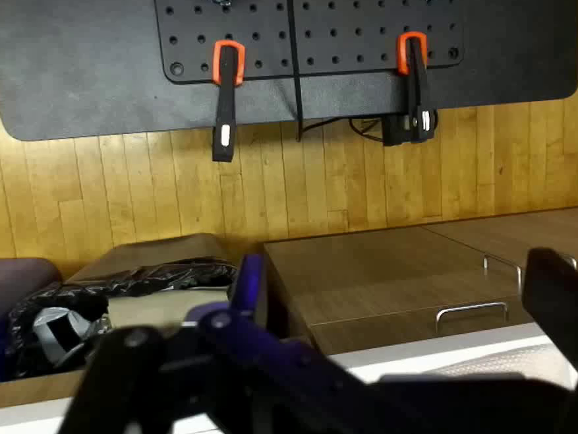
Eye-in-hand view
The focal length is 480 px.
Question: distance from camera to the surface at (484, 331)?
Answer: 591mm

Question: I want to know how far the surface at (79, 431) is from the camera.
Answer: 84mm

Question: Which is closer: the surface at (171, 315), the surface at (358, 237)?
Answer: the surface at (171, 315)

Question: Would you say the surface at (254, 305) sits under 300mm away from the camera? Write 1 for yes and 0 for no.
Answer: 1

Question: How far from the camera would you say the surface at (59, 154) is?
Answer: 1139mm

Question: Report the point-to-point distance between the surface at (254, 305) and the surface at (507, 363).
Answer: 504mm

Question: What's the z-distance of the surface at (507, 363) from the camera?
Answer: 537mm

